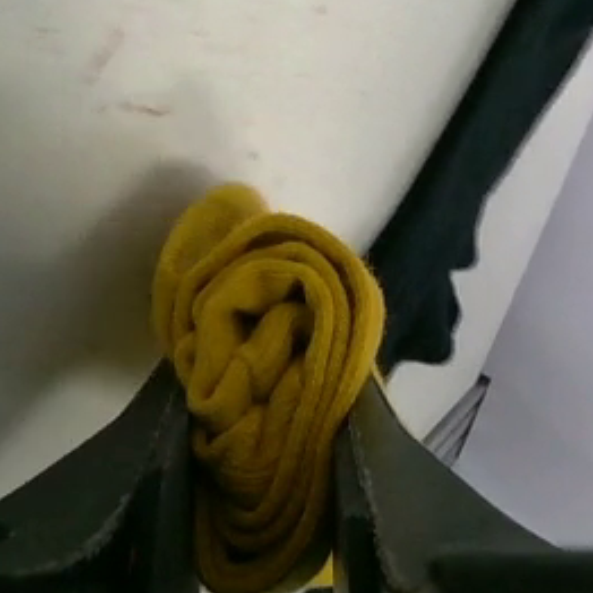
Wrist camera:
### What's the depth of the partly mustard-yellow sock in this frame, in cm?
12.6 cm

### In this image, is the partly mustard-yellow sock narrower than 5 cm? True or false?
true

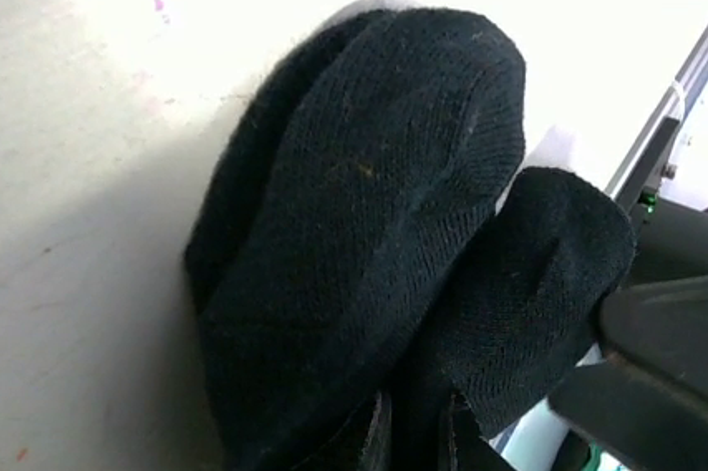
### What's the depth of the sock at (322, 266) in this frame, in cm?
9.0 cm

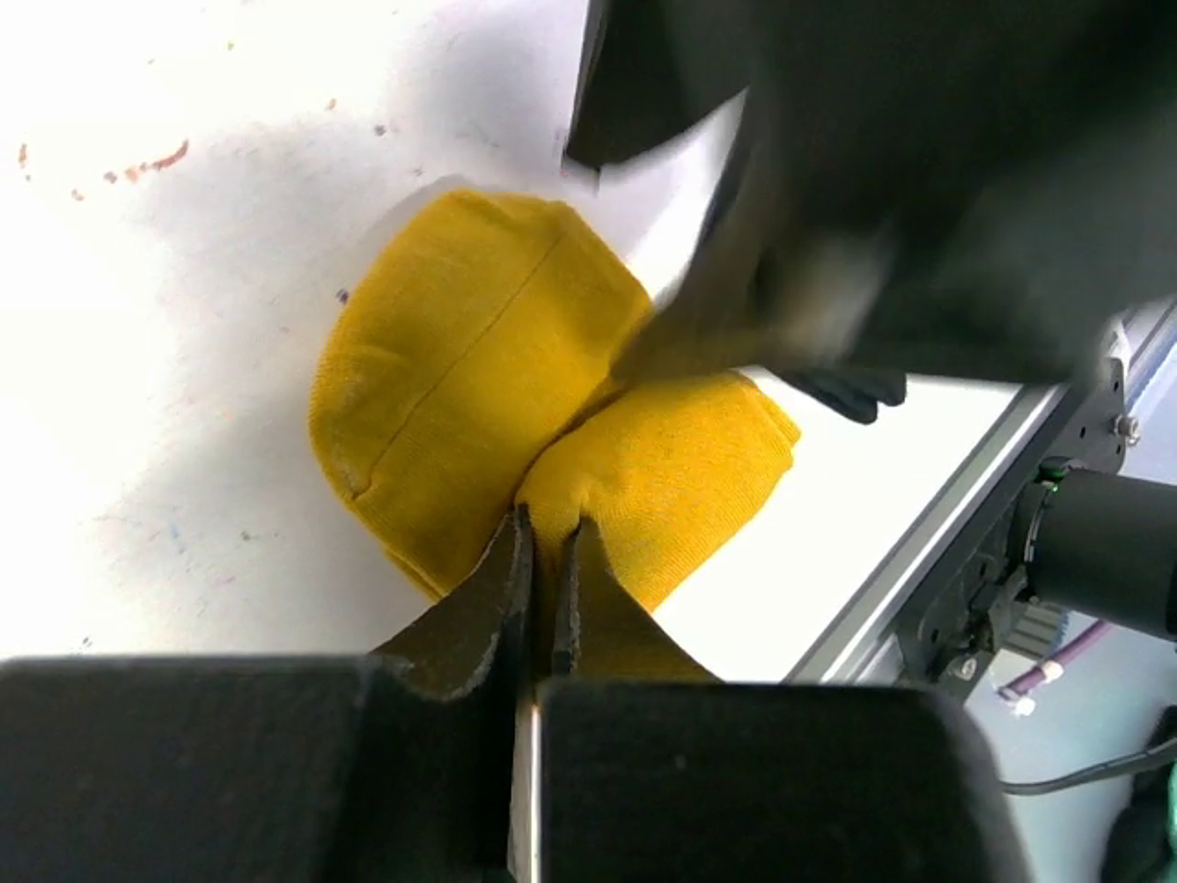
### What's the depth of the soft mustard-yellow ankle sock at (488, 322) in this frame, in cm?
14.3 cm

